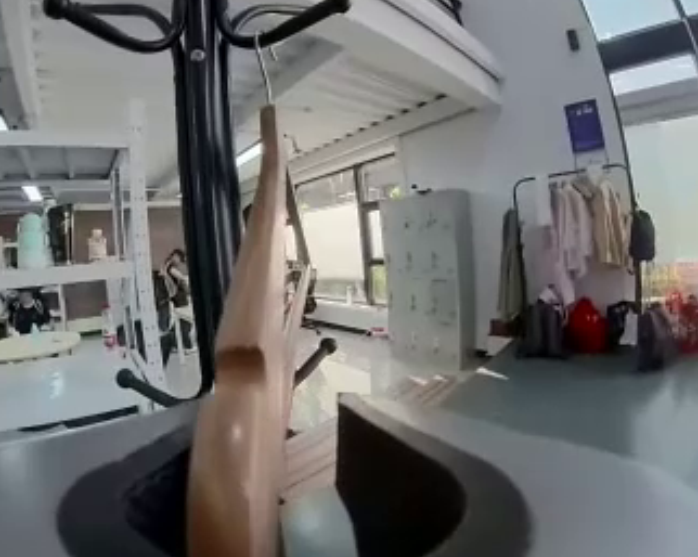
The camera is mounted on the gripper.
the spot at pixel [438, 382] vs the spot at pixel [382, 330] nearer - the spot at pixel [438, 382]
the spot at pixel [438, 382] ↔ the spot at pixel [556, 92] distance - 2.81 m
farthest of the spot at pixel [79, 217] and the spot at pixel [521, 345] - the spot at pixel [79, 217]
the spot at pixel [532, 40] distance to camera - 2.58 m
further back: the spot at pixel [556, 92] or the spot at pixel [70, 85] - the spot at pixel [556, 92]
